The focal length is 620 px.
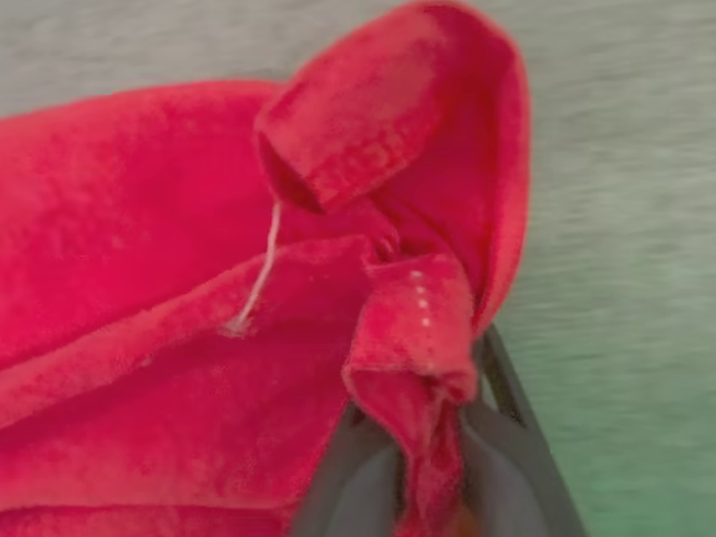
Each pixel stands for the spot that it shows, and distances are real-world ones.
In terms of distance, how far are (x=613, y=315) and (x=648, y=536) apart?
0.134ft

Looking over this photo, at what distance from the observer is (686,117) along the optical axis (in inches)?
4.48

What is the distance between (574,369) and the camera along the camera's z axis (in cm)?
11.5

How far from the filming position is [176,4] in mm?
139

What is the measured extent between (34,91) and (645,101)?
0.438 feet

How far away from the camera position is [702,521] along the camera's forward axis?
0.360 ft

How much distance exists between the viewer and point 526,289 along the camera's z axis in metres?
0.118

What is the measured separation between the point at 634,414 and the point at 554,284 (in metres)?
0.028

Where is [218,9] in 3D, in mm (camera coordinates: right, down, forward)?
(-31, -58, 137)

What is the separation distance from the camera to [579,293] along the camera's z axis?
11.6 centimetres

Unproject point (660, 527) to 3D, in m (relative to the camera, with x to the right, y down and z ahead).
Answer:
(0.056, 0.048, 0.111)

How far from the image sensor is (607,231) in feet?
0.378

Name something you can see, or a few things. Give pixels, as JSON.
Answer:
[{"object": "loose thread", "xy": [265, 269]}]

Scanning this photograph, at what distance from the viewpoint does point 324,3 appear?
132 millimetres
